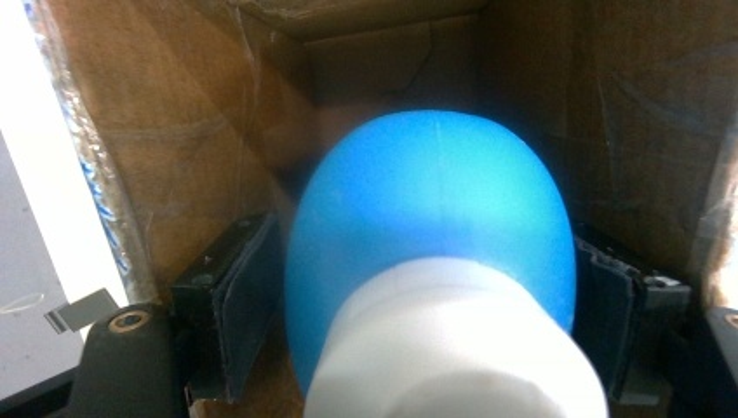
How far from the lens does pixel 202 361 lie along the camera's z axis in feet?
0.214

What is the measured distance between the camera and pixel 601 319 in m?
0.071

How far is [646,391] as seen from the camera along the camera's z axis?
0.214 ft

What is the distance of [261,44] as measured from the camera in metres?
0.133

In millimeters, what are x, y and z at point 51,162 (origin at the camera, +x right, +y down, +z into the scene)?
(-213, -31, 251)

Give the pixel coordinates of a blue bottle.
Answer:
(430, 209)

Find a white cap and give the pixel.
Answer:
(453, 357)

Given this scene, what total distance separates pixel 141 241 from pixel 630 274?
0.085 meters

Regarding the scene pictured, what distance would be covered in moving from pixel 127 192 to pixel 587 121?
10.2cm

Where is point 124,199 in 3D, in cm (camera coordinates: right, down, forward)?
(-4.2, -0.2, 6.4)

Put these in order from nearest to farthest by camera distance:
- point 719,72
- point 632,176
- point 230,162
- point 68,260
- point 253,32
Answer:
1. point 719,72
2. point 632,176
3. point 230,162
4. point 253,32
5. point 68,260

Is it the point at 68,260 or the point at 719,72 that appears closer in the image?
the point at 719,72

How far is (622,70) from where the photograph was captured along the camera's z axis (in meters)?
0.079

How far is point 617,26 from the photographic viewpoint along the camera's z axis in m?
0.079

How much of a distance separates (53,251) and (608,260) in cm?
33.9

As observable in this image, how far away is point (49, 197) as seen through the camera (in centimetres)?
25.8

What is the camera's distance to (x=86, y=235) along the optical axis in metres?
0.264

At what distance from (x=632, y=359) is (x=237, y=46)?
123 millimetres

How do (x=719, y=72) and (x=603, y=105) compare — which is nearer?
(x=719, y=72)
